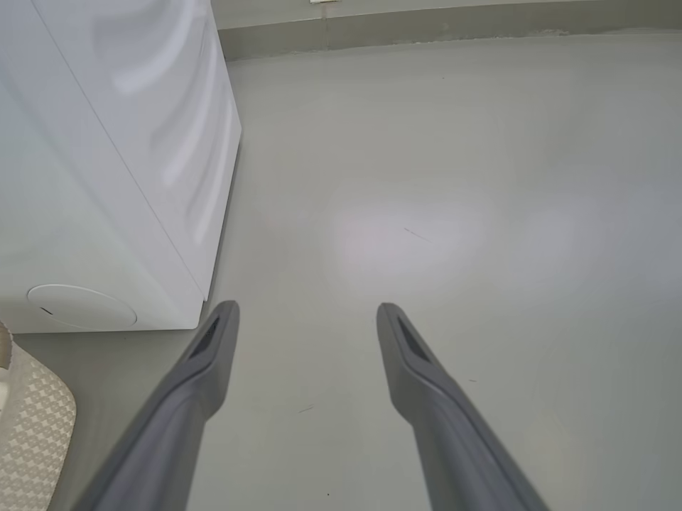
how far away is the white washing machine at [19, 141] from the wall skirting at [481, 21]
It's about 91.9 centimetres.
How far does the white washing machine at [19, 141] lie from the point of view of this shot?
Roughly 17.4 centimetres from the viewpoint.
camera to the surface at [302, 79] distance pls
Depth: 73.9 centimetres.
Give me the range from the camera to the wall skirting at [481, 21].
That's 79.8 centimetres.
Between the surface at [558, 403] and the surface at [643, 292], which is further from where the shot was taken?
The surface at [643, 292] lies farther out.
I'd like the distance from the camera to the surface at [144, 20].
I'd estimate 27.9 centimetres.
